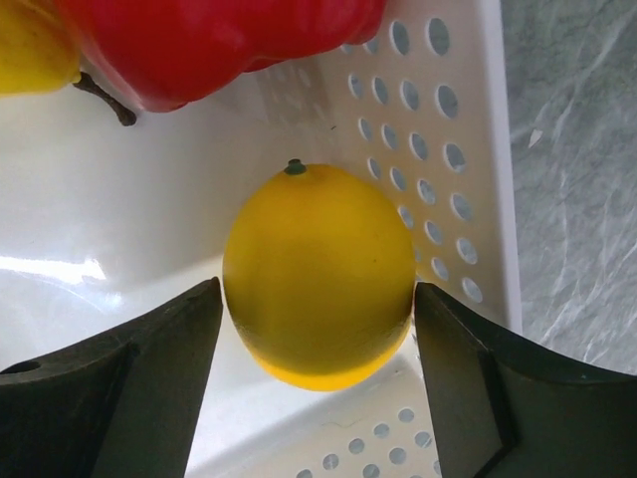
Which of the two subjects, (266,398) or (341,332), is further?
(266,398)

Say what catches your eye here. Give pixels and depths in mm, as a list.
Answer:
- white basket (424, 110): 114 mm
- yellow lemon (318, 269): 121 mm
- red pepper (225, 39): 82 mm

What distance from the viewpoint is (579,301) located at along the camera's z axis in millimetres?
282

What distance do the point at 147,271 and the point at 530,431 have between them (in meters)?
0.140

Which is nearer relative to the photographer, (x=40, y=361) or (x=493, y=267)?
(x=40, y=361)

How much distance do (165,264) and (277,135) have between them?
64mm

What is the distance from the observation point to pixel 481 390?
0.270ft

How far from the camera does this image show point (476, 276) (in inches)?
5.02

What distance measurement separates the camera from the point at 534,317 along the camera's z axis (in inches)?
10.64

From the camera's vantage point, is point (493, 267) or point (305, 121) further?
point (305, 121)

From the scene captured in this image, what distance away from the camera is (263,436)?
0.216m

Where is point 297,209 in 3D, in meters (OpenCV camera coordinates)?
(-0.006, -0.008, 0.124)

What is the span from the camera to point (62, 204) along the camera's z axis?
0.474ft

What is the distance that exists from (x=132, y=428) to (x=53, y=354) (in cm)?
2.1

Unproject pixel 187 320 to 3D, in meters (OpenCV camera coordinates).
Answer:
(-0.035, 0.022, 0.118)

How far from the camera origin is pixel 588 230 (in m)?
0.257

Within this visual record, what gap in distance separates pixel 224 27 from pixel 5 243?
0.113 m

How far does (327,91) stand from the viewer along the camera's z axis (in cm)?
16.0
